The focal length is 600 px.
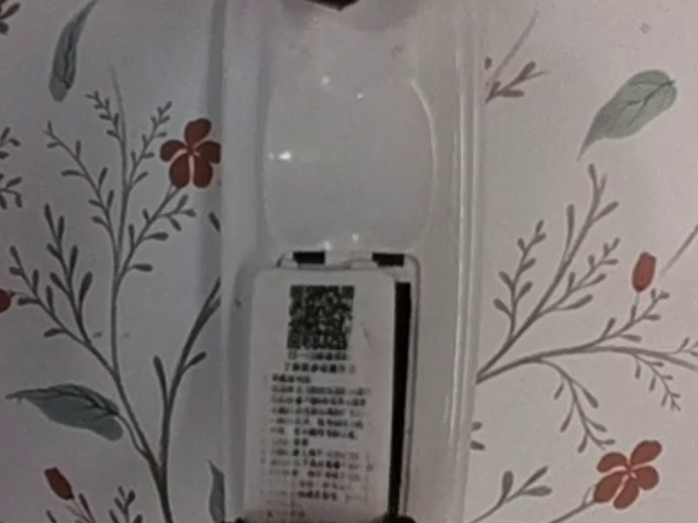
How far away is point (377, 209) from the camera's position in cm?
11.9

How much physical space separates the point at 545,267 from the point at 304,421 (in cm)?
6.0

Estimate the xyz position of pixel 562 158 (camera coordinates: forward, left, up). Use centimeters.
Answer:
(11.9, -4.4, 2.1)

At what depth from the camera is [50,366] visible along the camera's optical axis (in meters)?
0.131

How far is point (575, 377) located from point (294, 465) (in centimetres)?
6.6

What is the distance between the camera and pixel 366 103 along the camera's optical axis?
11.7 cm

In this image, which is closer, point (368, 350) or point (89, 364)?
point (368, 350)

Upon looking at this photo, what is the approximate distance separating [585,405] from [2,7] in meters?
0.165

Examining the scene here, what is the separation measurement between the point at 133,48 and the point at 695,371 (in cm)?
14.6

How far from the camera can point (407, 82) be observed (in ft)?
0.385

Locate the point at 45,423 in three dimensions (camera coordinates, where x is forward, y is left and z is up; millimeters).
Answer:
(133, 75, -41)

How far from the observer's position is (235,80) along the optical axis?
0.393 feet

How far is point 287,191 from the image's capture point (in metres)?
0.120

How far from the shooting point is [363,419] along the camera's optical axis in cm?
9.5

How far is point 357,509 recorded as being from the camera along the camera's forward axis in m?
0.091

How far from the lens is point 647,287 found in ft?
0.397

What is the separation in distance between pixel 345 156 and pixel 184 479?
0.083m

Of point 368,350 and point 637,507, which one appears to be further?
point 637,507

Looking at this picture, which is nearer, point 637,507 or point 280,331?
point 280,331

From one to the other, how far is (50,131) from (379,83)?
2.93 inches

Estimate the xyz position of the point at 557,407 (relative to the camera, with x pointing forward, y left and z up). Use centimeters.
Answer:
(12.6, -4.6, -3.2)
